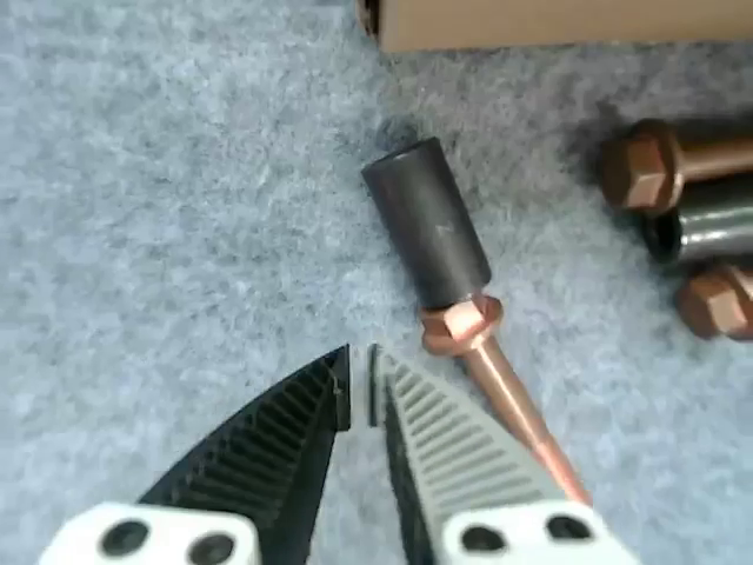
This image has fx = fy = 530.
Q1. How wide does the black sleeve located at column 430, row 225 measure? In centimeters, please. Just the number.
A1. 1.8

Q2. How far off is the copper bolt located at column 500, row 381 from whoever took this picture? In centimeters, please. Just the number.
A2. 12.9

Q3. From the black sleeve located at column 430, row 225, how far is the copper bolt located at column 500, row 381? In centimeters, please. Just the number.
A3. 4.4

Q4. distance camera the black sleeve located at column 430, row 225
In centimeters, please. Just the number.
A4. 11.4

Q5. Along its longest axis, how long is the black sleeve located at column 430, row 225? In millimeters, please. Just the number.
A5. 35

